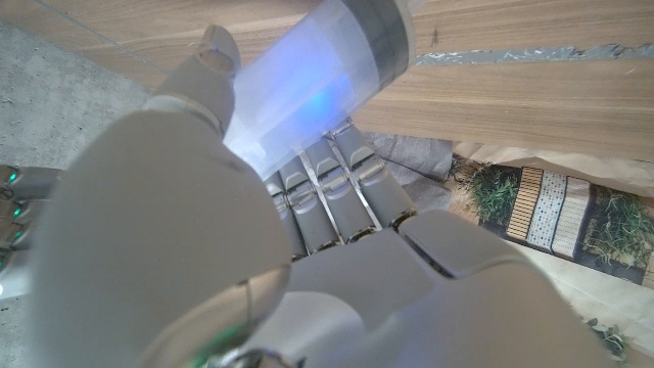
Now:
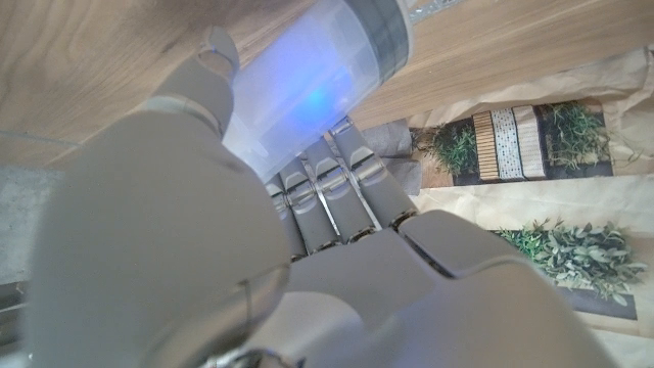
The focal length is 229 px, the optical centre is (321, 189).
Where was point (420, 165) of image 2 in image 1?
[451, 195]
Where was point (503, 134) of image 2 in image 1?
[547, 199]
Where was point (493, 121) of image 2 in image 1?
[542, 181]
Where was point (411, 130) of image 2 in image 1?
[454, 156]
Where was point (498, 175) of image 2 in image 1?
[525, 237]
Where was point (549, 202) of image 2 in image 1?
[565, 284]
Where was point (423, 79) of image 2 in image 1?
[494, 115]
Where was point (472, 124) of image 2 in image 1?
[519, 176]
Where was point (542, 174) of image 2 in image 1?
[570, 254]
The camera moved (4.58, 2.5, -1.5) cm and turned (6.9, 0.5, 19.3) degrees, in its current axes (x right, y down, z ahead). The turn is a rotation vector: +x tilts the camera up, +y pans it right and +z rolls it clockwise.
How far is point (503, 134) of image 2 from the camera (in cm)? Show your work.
In image 1: (547, 199)
Lens distortion: small
Corrected for the turn = (547, 199) rotated by (-6.9, -0.5, -19.3) degrees = (537, 152)
Parallax in x = 537 − 503 = 34 px
Pixels from centre = 537 − 321 = 216 px
Depth = (focal length × move right − pixels from centre × move ahead) ÷ parallax = (229 × 4.58 − 216 × (-1.5)) ÷ 34 = (1048.82 − (-324)) ÷ 34 = 1372.82 ÷ 34 = 40.4 cm
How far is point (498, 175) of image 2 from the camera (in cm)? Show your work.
In image 1: (525, 237)
Lens distortion: small
Corrected for the turn = (525, 237) rotated by (-6.9, -0.5, -19.3) degrees = (533, 194)
Parallax in x = 533 − 498 = 35 px
Pixels from centre = 533 − 321 = 212 px
Depth = (focal length × move right − pixels from centre × move ahead) ÷ parallax = (229 × 4.58 − 212 × (-1.5)) ÷ 35 = (1048.82 − (-318)) ÷ 35 = 1366.82 ÷ 35 = 39.1 cm
